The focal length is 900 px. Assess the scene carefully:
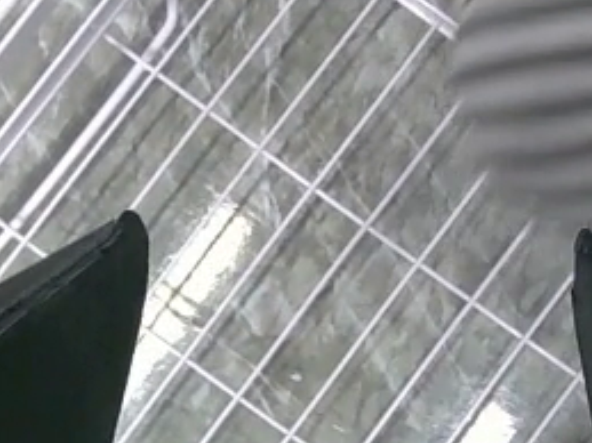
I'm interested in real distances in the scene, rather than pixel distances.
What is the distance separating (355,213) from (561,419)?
131mm

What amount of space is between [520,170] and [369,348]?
211 mm

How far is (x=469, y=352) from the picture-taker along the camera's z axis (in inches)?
15.87

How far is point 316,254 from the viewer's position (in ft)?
1.332

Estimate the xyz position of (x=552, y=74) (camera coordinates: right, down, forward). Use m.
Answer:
(0.056, -0.032, 0.188)

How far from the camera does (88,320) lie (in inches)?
5.01

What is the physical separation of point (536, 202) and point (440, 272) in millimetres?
194

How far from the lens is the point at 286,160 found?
1.329 ft

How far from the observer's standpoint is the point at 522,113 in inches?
7.76

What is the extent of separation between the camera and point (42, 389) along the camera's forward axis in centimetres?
11.2

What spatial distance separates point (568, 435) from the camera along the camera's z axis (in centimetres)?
40.2

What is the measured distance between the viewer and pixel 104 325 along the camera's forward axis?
0.134m

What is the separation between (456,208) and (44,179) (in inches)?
7.26

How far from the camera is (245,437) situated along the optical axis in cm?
41.2

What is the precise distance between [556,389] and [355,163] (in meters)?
0.137

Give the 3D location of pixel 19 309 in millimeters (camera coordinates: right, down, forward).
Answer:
(-31, 10, 108)

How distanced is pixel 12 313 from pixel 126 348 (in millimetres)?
39

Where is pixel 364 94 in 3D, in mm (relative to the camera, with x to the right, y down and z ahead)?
(31, -57, 401)
